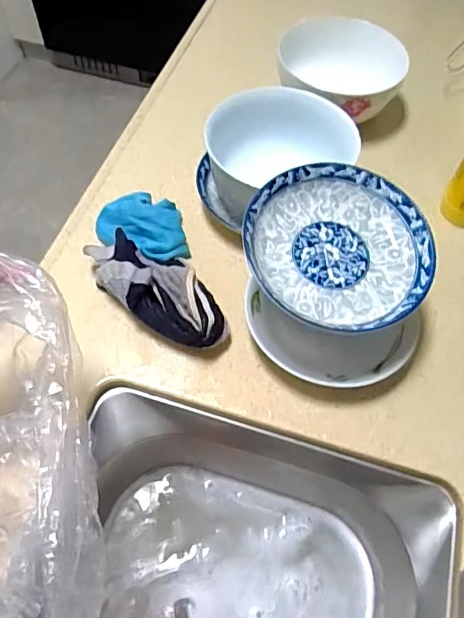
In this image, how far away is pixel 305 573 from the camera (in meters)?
0.56

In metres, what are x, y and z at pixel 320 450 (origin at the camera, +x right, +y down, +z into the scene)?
(0.090, 0.144, 0.503)

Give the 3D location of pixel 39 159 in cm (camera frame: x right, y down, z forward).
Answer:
(-65.2, -50.7, 167.6)

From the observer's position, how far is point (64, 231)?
0.61m

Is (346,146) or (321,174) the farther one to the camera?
(346,146)

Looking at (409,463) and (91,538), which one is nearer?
(91,538)

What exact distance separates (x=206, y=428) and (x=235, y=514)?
0.14 metres

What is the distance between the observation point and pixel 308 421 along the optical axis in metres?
0.49

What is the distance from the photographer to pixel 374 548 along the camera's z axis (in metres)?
0.54

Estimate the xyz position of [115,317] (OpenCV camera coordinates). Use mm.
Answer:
(-128, 10, 547)

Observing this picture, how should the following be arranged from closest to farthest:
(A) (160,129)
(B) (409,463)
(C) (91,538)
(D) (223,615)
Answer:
1. (C) (91,538)
2. (B) (409,463)
3. (D) (223,615)
4. (A) (160,129)

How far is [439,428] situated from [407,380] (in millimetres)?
56

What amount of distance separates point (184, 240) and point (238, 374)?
176mm

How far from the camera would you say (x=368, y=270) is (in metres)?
0.49

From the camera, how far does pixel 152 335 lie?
21.16 inches

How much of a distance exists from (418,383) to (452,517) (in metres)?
0.13

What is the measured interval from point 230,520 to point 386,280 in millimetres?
334

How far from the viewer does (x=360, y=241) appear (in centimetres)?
50.3

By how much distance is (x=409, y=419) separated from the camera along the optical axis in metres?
0.50

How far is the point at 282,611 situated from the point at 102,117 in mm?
1737

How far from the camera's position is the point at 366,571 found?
56.3cm

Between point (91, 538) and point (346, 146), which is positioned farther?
point (346, 146)

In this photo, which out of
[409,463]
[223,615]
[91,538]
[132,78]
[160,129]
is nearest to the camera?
[91,538]
